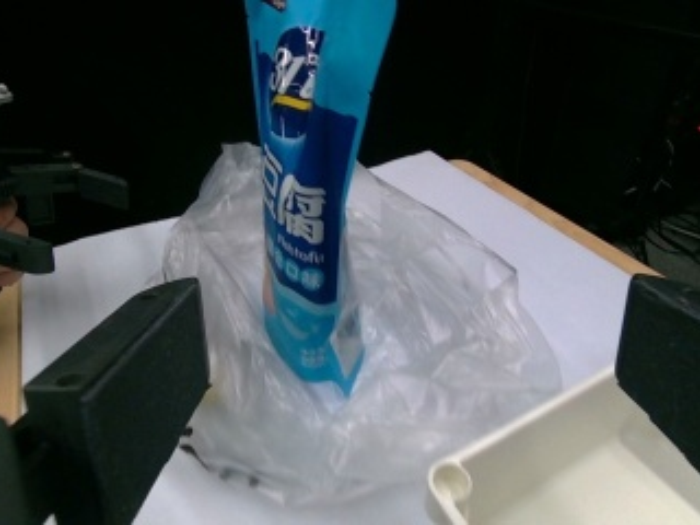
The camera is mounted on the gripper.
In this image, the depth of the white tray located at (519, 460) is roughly 24.3 centimeters.
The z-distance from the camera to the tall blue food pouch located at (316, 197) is 25.6 centimeters.
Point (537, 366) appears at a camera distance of 28.4 centimeters.
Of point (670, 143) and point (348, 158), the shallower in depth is point (348, 158).
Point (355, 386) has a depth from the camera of 34.7 centimeters.
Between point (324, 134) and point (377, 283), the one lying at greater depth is point (377, 283).
